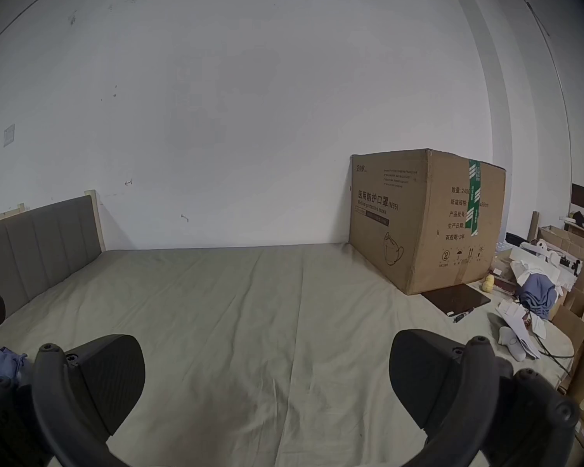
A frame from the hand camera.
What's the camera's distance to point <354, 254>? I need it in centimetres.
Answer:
108.6 cm
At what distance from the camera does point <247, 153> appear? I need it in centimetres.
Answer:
107.1 cm
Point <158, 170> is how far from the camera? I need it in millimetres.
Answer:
1006 mm
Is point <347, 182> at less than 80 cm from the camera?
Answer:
no
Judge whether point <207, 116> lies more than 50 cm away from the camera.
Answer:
yes
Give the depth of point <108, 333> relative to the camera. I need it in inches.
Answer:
16.6 in
